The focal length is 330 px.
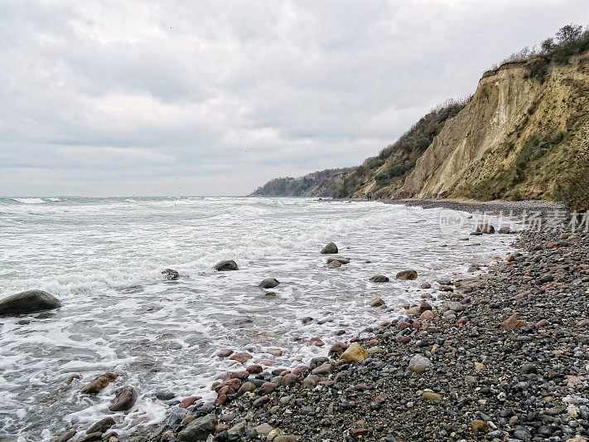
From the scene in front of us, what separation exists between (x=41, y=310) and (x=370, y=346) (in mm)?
5188

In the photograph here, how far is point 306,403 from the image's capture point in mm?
2766

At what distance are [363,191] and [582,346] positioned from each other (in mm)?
73394

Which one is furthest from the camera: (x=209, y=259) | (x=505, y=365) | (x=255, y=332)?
(x=209, y=259)

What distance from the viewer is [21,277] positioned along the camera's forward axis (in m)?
6.66

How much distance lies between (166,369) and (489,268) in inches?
257

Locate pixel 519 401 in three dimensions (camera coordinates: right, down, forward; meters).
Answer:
(1.59, 1.28, 2.34)

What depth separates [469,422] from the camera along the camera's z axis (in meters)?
2.21

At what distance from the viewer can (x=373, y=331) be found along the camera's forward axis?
4231 millimetres

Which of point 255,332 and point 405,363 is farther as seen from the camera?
point 255,332

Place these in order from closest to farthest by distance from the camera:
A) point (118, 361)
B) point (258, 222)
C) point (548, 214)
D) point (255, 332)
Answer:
point (118, 361)
point (255, 332)
point (548, 214)
point (258, 222)

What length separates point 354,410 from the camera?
8.47 feet

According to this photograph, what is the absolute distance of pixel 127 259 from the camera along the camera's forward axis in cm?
840

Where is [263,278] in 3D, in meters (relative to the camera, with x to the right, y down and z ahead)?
(-0.68, 1.26, 7.24)

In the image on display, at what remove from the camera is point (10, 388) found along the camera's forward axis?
10.6 ft

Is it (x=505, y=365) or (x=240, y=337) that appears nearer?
(x=505, y=365)

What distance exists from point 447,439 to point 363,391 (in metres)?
0.82

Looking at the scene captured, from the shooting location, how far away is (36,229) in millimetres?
14398

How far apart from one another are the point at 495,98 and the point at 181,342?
1534 inches

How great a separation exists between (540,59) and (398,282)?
33.1m

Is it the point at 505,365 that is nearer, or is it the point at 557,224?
the point at 505,365

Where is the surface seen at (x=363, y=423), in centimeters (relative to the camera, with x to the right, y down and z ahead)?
(50, 147, 239)

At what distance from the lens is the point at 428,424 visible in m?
2.28
